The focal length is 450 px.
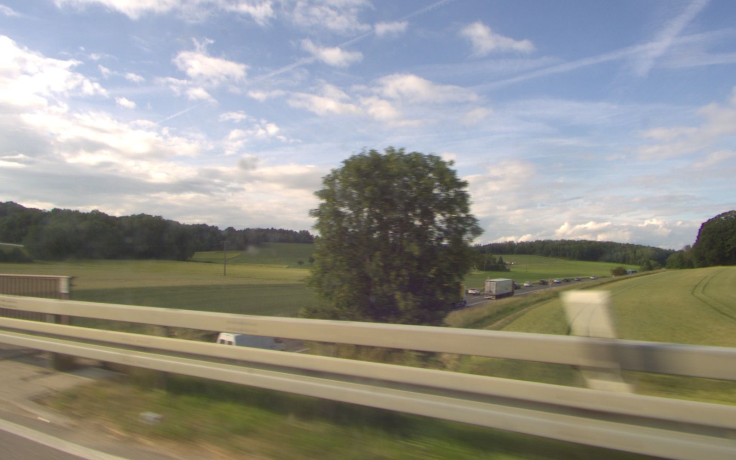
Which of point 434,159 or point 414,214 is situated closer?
point 434,159

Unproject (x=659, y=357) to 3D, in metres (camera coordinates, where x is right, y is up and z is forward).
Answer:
(20.46, -8.63, 31.80)

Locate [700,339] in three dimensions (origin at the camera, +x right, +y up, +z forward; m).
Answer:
(27.42, -8.70, 37.52)

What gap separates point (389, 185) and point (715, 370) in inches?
890

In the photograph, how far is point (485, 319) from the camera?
58.4 meters

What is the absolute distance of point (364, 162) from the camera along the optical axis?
78.0 feet

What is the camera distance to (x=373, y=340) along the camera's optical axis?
24.2 metres

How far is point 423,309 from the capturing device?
23.6 metres

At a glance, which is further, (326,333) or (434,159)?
(434,159)

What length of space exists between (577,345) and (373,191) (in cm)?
2470

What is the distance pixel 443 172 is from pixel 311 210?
760cm

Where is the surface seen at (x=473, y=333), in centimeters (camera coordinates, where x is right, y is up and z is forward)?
(1127, -1064, 4812)

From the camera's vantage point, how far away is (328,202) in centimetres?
2562

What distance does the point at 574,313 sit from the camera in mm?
61468

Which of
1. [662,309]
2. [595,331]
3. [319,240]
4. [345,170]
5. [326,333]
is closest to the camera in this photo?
[326,333]

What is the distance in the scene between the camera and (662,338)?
39093mm

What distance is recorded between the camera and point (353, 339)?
22.8m

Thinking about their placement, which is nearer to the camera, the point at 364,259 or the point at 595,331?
the point at 364,259

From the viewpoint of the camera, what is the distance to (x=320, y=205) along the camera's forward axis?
2574 cm

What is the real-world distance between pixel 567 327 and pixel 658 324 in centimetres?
919

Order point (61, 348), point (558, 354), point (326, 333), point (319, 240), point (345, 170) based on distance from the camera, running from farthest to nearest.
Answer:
point (558, 354)
point (319, 240)
point (345, 170)
point (326, 333)
point (61, 348)

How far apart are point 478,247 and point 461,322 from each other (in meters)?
27.5

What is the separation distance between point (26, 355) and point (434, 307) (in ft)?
65.8
